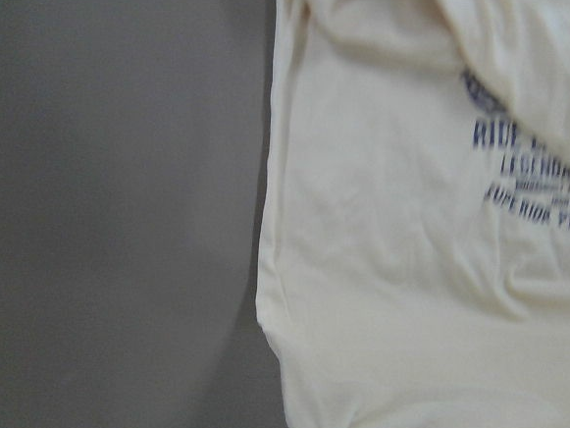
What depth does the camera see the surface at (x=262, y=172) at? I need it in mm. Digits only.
255
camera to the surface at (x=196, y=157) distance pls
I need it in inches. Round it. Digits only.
10
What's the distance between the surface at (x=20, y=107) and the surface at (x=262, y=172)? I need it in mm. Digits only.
130
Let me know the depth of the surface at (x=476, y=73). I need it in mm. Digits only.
274
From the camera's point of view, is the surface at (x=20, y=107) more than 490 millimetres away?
no
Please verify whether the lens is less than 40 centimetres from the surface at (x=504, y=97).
yes
